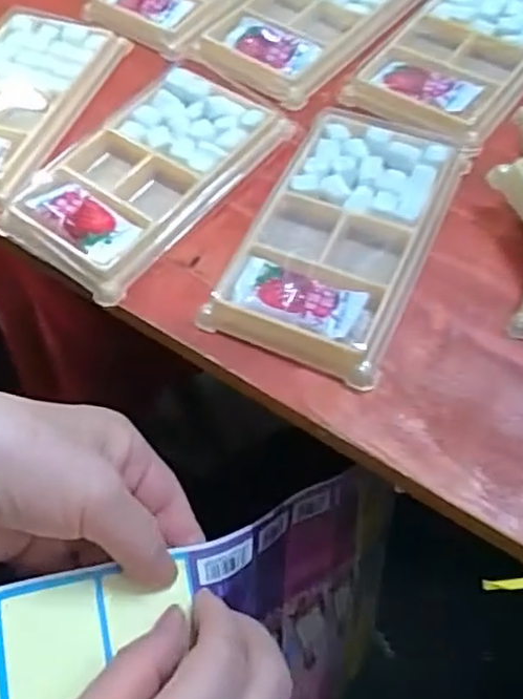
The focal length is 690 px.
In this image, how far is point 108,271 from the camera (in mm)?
306

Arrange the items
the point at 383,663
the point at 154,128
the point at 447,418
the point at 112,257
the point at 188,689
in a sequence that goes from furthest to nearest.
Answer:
the point at 383,663, the point at 154,128, the point at 112,257, the point at 447,418, the point at 188,689

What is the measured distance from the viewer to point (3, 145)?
352 millimetres

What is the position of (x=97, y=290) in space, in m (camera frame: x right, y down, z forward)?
(-0.073, -0.027, 0.307)

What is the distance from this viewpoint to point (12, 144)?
35.2cm

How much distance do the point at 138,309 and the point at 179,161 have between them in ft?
0.265

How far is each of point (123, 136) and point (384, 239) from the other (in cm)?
14.3

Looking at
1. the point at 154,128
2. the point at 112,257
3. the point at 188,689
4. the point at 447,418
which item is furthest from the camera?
the point at 154,128

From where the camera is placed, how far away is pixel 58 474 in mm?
256

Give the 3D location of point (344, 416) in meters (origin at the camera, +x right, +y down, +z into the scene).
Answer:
(0.033, 0.026, 0.276)

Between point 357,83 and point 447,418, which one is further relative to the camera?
point 357,83

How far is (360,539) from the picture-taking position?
445 millimetres

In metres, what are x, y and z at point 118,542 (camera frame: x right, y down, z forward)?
(-0.056, 0.075, 0.272)

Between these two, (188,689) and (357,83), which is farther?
(357,83)

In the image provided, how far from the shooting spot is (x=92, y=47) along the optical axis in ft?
1.278

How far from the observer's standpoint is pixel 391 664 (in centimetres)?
87.5

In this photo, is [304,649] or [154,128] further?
[304,649]

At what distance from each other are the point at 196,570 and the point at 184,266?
0.447 ft

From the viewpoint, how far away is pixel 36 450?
0.254 m

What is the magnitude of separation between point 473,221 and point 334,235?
6.8 centimetres

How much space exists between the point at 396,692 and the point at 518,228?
0.723m

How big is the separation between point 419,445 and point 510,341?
63mm

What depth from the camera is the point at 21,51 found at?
38.5cm
